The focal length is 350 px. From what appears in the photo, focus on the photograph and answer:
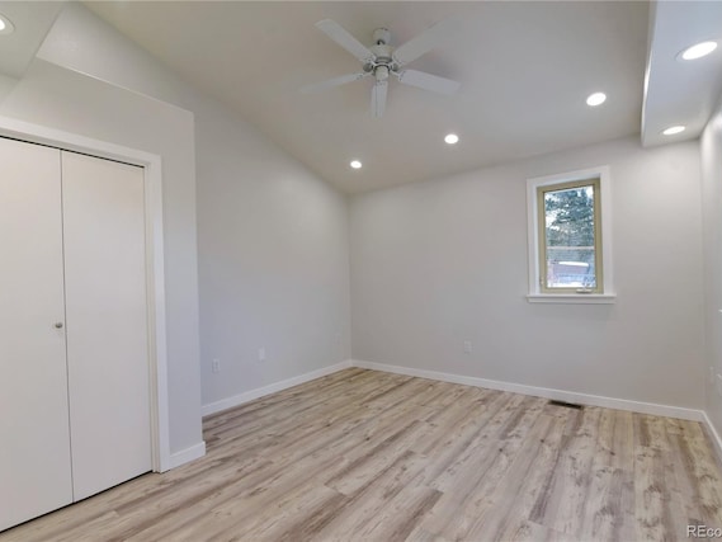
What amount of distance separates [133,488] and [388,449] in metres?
1.64

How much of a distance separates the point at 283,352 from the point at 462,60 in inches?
132

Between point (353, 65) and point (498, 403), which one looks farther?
point (498, 403)

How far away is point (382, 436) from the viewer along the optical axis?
276 cm

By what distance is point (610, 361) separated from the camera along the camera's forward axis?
10.4ft

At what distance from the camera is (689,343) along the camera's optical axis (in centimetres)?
287

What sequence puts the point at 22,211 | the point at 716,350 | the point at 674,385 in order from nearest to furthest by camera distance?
the point at 22,211 < the point at 716,350 < the point at 674,385

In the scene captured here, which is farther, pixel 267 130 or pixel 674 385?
pixel 267 130

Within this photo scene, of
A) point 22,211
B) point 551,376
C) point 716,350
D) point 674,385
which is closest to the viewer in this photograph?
point 22,211

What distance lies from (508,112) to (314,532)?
3.33 meters

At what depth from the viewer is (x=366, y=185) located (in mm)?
4667

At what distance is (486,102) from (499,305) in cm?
203

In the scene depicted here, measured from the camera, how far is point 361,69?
9.44ft

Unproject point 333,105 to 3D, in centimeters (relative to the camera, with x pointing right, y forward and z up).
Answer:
(-26, 325, 154)

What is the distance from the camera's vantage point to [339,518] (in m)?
1.82

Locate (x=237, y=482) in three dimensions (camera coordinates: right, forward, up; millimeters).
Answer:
(-767, 2170, -1319)

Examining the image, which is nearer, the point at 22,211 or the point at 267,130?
the point at 22,211

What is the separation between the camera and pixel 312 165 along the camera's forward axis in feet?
14.4

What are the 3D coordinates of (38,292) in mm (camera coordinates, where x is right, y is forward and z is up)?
(-1741, 1887, -116)

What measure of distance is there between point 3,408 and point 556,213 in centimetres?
439

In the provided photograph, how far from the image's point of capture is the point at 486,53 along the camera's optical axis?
2481 millimetres

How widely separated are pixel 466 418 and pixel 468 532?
1.41 meters

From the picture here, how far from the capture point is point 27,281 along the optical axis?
1.85 meters
